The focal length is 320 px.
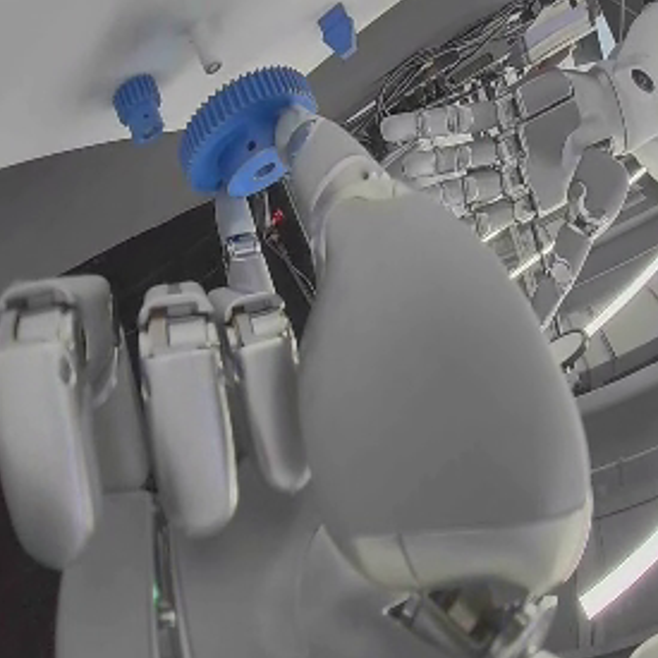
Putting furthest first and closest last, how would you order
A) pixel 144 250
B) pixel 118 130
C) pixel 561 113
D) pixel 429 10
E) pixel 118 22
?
pixel 144 250 > pixel 429 10 > pixel 561 113 > pixel 118 130 > pixel 118 22

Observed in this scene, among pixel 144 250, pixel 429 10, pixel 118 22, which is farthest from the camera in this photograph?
pixel 144 250

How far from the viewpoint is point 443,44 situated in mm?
398

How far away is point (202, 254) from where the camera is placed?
775 millimetres

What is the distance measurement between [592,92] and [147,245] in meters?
0.806

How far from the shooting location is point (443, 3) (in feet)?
0.796

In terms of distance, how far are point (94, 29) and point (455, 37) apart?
50.7 centimetres

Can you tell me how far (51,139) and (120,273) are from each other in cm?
62.9

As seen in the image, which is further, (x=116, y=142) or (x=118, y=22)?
(x=116, y=142)

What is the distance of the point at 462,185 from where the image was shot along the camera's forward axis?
22.2 centimetres

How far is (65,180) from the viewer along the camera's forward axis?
0.150m

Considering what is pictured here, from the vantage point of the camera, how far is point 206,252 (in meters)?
0.783

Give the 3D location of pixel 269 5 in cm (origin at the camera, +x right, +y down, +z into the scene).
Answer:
(-3.0, -12.2, 11.9)

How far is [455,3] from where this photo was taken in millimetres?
259

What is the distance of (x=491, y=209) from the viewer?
0.227 metres

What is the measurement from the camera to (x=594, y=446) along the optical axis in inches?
92.00

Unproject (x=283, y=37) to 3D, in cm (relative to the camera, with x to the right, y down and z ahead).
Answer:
(-2.8, -13.5, 15.4)

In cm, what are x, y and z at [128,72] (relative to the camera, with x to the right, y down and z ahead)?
(-8.8, -8.3, 10.3)

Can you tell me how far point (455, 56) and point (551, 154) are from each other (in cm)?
36.8

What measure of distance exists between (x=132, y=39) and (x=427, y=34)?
376mm

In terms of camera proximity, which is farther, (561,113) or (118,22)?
(561,113)

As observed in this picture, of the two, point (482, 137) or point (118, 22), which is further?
point (482, 137)

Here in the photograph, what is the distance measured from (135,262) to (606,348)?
4.016 m
